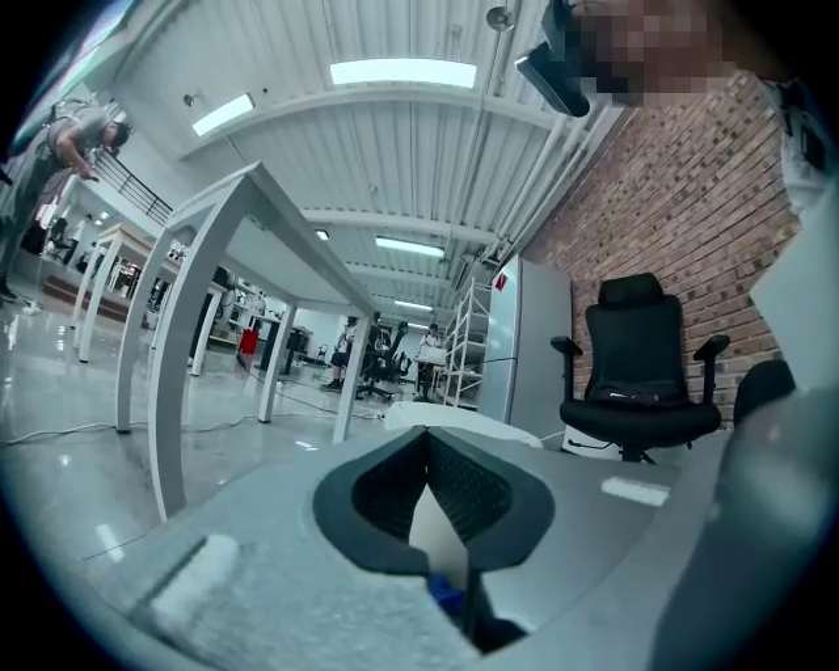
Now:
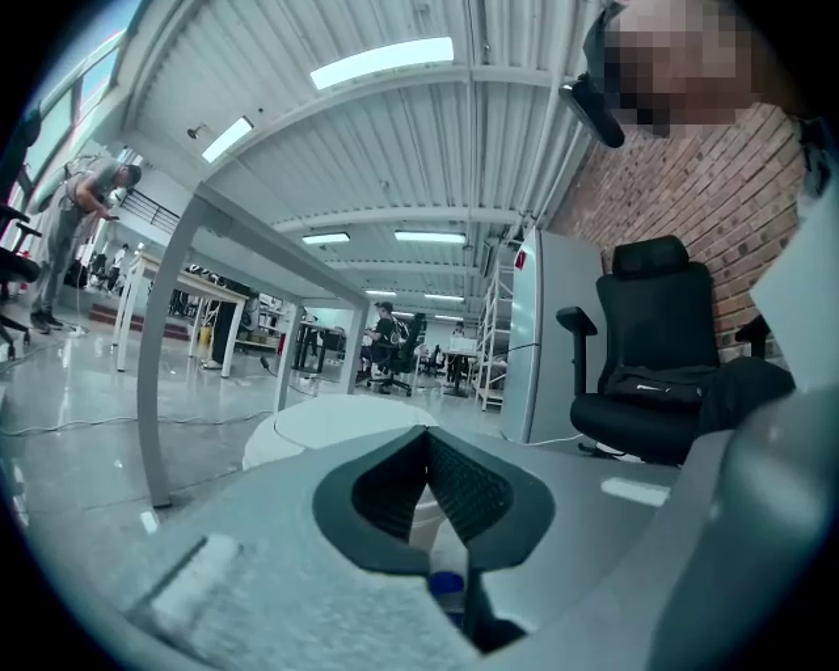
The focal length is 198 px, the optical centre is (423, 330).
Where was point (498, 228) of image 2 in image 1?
[475, 247]
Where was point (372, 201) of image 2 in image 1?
[358, 203]
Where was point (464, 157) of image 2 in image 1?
[456, 178]
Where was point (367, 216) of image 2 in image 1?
[350, 218]
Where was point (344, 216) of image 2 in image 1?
[326, 214]
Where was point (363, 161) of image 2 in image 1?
[357, 164]
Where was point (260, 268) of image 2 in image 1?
[270, 264]
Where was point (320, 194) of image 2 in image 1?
[305, 188]
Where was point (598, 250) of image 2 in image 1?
[568, 280]
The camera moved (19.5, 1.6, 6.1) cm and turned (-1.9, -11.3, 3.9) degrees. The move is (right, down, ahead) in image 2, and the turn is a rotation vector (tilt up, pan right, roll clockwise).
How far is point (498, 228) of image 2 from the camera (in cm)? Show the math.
In image 1: (475, 247)
Lens distortion: too large to triangulate
Depth ≈ 297.4 cm
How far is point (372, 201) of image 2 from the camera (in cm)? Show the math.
In image 1: (358, 203)
Lens distortion: too large to triangulate
Depth ≈ 281.6 cm
